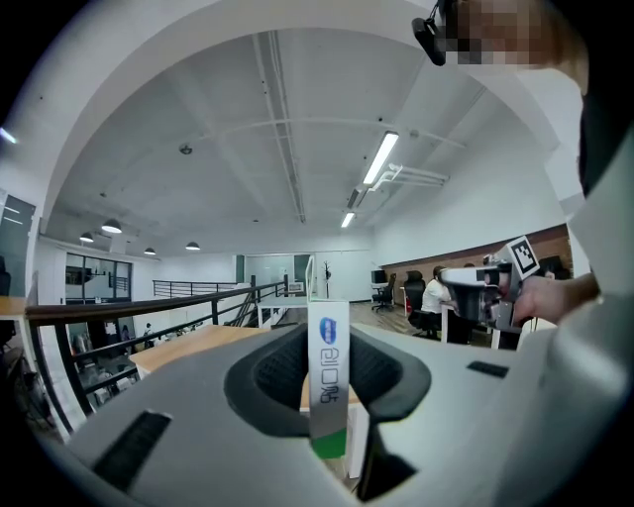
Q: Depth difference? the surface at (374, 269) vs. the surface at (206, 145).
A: 3.79 m
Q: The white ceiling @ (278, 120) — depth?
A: 1.48 m
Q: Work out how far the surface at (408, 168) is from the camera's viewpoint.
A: 2.09 m
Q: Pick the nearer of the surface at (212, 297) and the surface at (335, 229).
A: The surface at (212, 297)
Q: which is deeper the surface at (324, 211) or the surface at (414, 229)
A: The surface at (324, 211)
